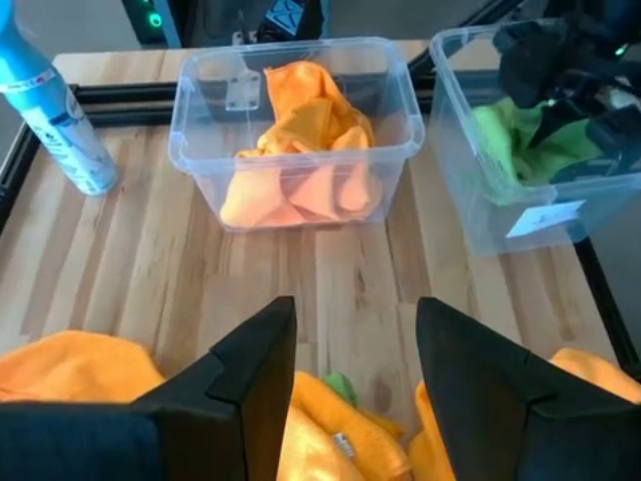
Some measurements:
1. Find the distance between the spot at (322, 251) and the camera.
531 millimeters
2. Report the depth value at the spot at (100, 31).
2339 millimeters
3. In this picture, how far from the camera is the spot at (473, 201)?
469 millimeters
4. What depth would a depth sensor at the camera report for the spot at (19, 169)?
603 millimeters
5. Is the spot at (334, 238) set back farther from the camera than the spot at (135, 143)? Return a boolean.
false
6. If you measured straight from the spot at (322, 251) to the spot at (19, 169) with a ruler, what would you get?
445 millimeters
